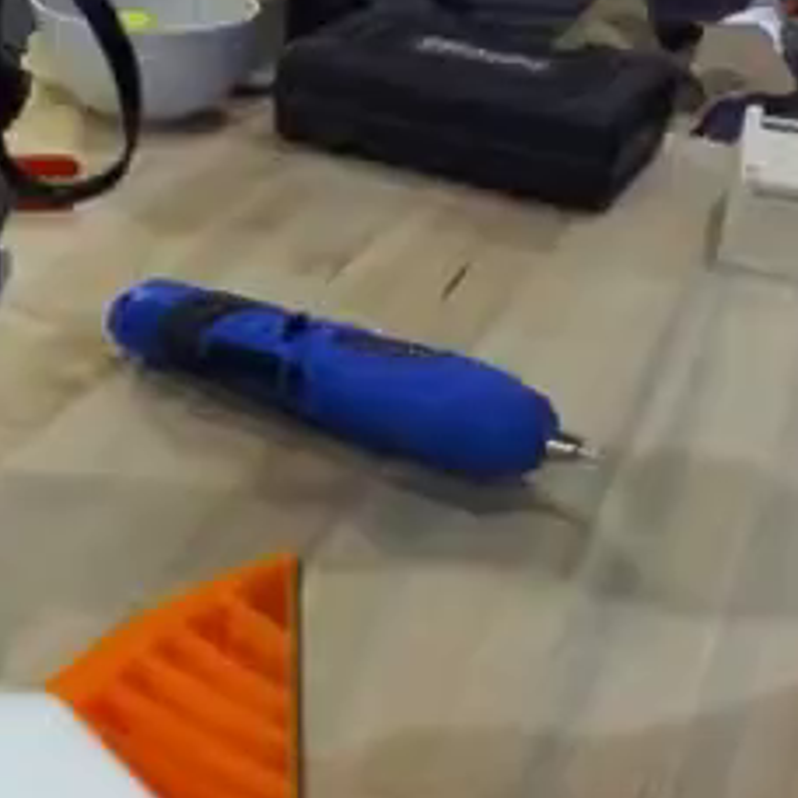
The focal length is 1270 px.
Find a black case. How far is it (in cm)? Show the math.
Location: (411, 89)
Edge pixels: (282, 63), (659, 141)
Size in the image = sqrt((659 - 282)^2 + (141 - 63)^2) = 385 px
Physical size: about 24.7 cm
Depth = focal length * physical size / size in the image = 1270 * 24.7 / 385 = 81.5 cm
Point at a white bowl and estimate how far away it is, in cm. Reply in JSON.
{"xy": [194, 47], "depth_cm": 80.4}
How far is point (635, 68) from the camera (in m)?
0.827
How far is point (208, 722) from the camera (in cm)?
16.1
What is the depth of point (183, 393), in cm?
57.1
